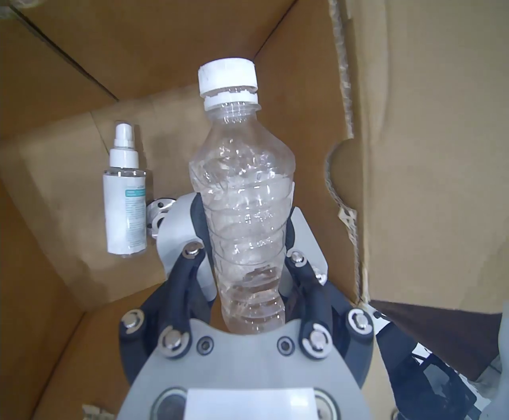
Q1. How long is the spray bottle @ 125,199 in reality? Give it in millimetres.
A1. 137 millimeters

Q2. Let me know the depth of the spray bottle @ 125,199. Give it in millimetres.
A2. 188 millimeters

